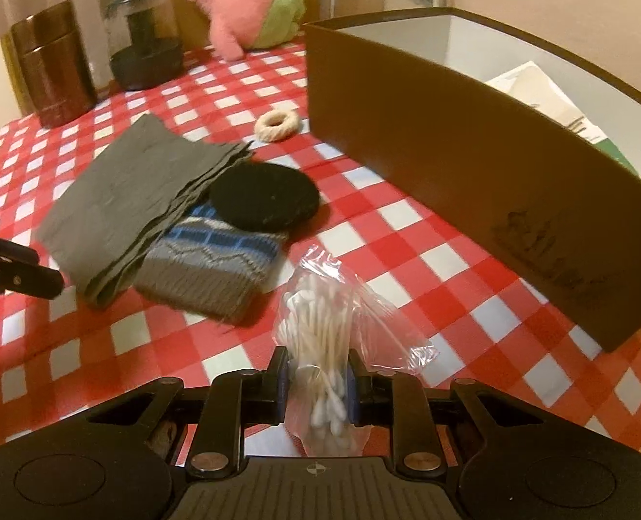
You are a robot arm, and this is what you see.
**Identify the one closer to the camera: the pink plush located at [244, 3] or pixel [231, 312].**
pixel [231, 312]

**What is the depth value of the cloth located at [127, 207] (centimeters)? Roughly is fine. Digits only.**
27

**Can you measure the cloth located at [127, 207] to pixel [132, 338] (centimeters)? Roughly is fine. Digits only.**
12

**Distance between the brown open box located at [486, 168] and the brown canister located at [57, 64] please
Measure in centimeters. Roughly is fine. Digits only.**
56

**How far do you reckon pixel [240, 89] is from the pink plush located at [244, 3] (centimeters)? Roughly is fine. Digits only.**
17

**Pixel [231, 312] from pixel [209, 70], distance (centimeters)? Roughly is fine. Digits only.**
46

